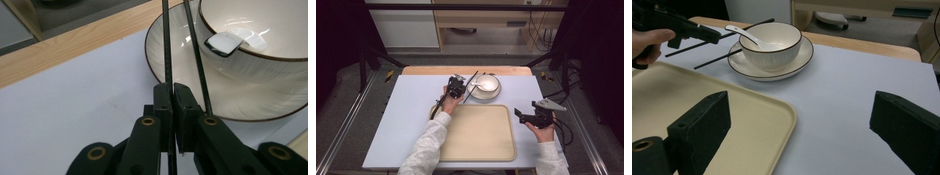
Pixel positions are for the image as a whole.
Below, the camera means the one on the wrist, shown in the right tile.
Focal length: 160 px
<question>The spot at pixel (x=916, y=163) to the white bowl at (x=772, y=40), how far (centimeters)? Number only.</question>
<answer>31.3</answer>
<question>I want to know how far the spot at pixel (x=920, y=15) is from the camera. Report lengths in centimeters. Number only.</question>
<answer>105.5</answer>
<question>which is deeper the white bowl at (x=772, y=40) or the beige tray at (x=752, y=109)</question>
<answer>white bowl</answer>
